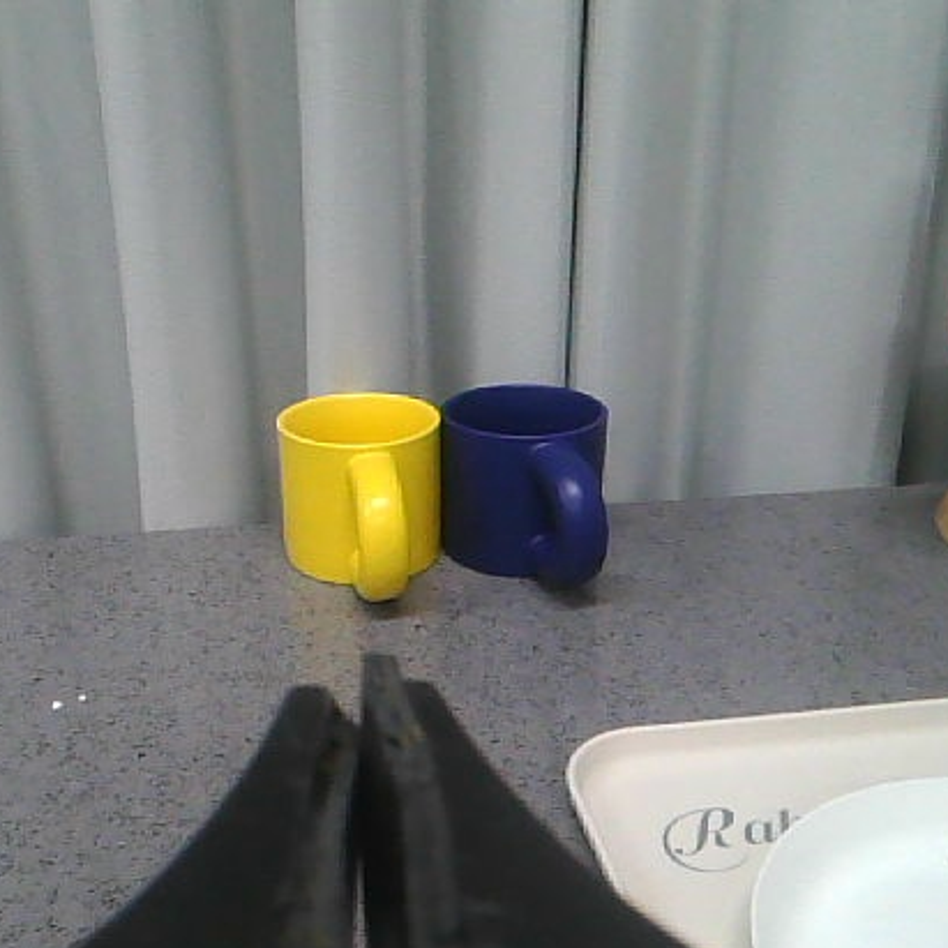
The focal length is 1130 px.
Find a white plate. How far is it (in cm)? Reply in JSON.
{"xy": [923, 905], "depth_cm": 37.5}
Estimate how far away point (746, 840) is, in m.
0.407
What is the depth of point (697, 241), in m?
0.639
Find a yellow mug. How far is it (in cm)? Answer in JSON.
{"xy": [360, 450], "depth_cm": 56.9}
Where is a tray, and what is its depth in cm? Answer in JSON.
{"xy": [683, 806], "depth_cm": 42.5}
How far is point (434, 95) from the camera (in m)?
0.610
